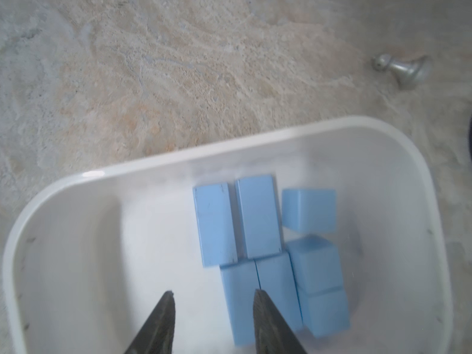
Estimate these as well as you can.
1. Moving the blue block at pixel x=211, y=195 toward the white tray at pixel x=103, y=243: is that a move to the left or to the right in this view?
left
2. in the frame, does the blue block at pixel x=211, y=195 sit left or right of the blue cube at pixel x=309, y=205?
left
3. Hey, if I want the gripper to line up with the blue block at pixel x=211, y=195, should it head down or up in the picture?
up
